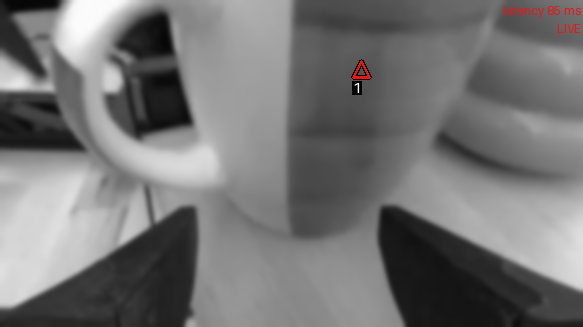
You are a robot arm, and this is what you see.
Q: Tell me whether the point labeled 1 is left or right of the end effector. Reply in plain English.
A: It's right for the point labeled 1.
